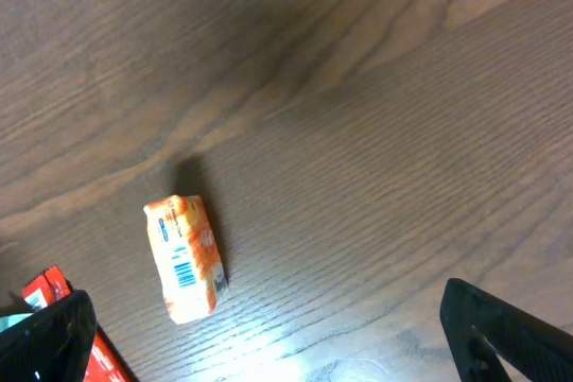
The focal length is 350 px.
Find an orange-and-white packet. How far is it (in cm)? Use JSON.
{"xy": [186, 255], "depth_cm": 20.5}
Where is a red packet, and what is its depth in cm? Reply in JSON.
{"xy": [47, 290], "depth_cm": 26.7}
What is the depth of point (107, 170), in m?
0.27
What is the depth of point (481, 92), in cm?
24.4
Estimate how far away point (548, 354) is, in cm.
6.1
